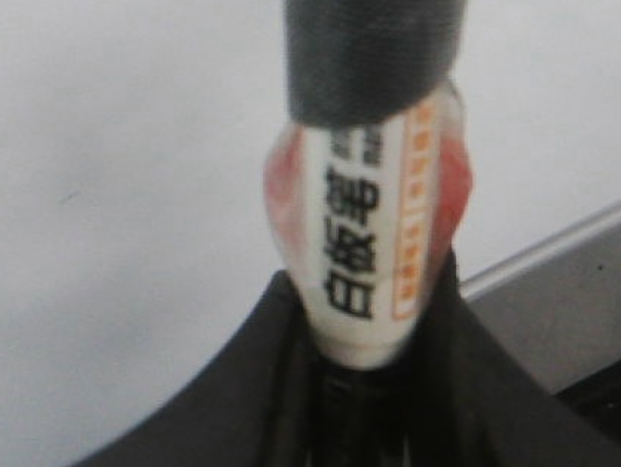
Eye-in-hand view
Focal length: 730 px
- how far away is the spot at pixel (107, 88) from the camera in this shot
Answer in cm.
- 21.2 centimeters
- Estimate the distance that separates the spot at pixel (608, 201) and the spot at pixel (49, 26). Answer in cm.
- 25.8 centimeters
- The spot at pixel (3, 263) is how far from the spot at pixel (519, 265)? Answer in cm.
- 22.6 centimeters
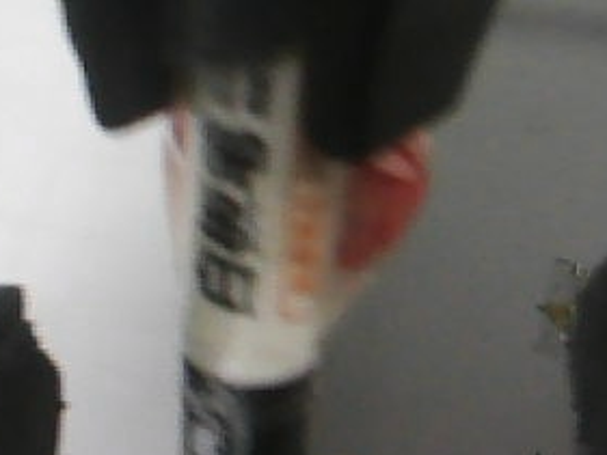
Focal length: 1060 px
- how far away is the spot at pixel (314, 5) from the camera in this shot
Answer in cm.
- 7.5 centimeters
- Estimate the distance that separates the spot at pixel (314, 5) and the spot at pixel (420, 236). Answer in cm.
- 110.0 centimeters
- The spot at pixel (506, 270) is how far from the spot at pixel (385, 352)? Answer in cm.
- 15.5 centimeters
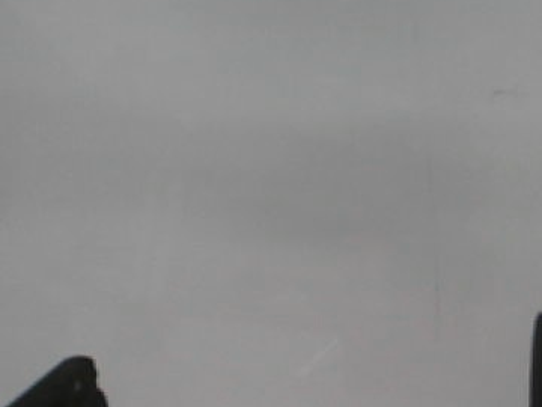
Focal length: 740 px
- how far away is the spot at pixel (54, 82) from the camera in this shot
Answer in cm.
- 34.6 centimeters
- Estimate the distance that separates the spot at pixel (29, 61) and the spot at pixel (249, 140). Answer in cm.
- 10.7 centimeters
- The spot at pixel (392, 100) is how far from the spot at pixel (333, 136)? Answer in cm.
- 3.0 centimeters
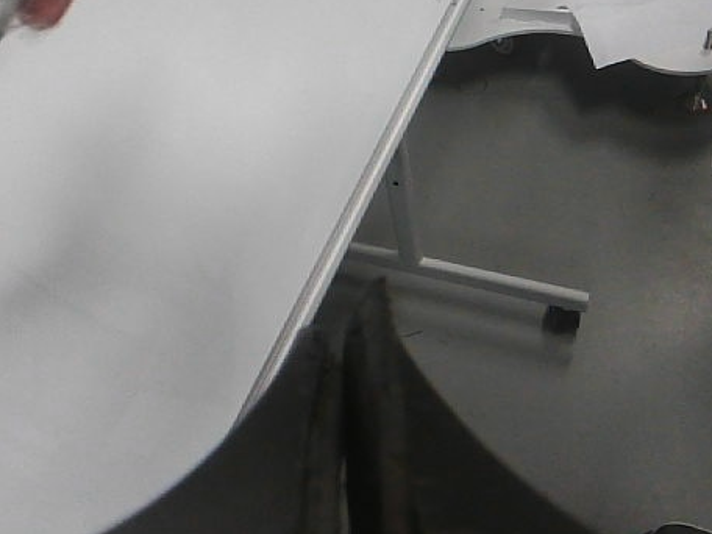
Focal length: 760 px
- how far away is the spot at pixel (434, 419) from the camera in this shot
Answer in cm.
- 9.4 centimeters
- Estimate the distance that separates the spot at pixel (24, 128) and the spot at pixel (536, 311). Answer in cm.
- 110.9 centimeters
- The spot at pixel (434, 419) is how far from the spot at pixel (0, 350)? Answer in cm.
- 35.0 centimeters
